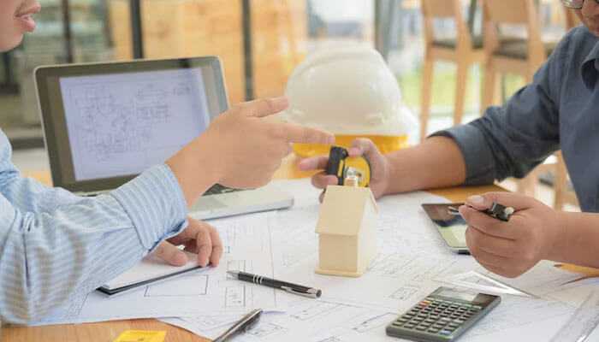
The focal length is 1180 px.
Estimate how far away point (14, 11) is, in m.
1.325
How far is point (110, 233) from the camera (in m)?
1.302
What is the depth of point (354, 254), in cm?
140.4
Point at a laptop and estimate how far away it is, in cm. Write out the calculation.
Location: (137, 126)
Endpoints: (39, 97), (291, 197)
Span in pixels = sqrt((291 - 39)**2 + (197 - 97)**2) = 271 px
Physical span ~ 39.0 cm
Depth = focal length * physical span / span in pixels = 1180 * 39.0 / 271 = 169.8 cm
